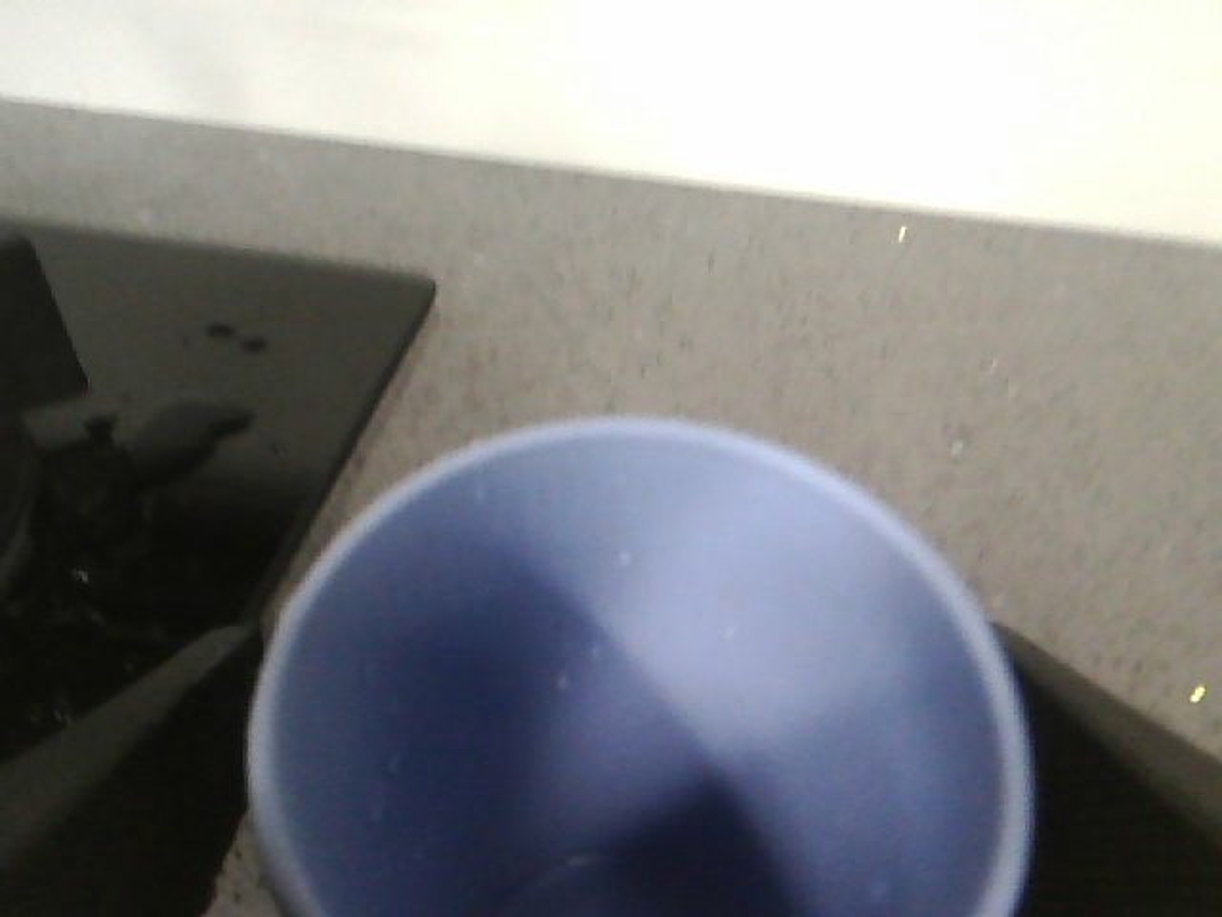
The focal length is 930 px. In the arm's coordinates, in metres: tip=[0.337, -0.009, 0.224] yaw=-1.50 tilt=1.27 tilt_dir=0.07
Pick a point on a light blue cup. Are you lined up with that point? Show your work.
Light blue cup: at (642, 669)
Where the gripper would land if it went straight down: (623, 709)
Gap right in the picture ≈ 0.002 m
Gap up in the picture ≈ 0.003 m
Picture right, in the arm's axes = (cos(yaw), sin(yaw)) = (cos(-1.50), sin(-1.50)) = (0.071, -0.997)
Picture up, in the arm's axes = (-sin(yaw), cos(yaw)) = (0.997, 0.071)
Move = gap right × picture right + gap up × picture up = 0.002 × (0.071, -0.997) + 0.003 × (0.997, 0.071) = (0.003, -0.002) m
Target = tip + move = (0.337, -0.009) + (0.003, -0.002) = (0.340, -0.011) m
Length of the move = √(0.003² + (-0.002)²) = 0.004 m
Lined up (within 0.02 m)? 0.004 < 0.02, so yes
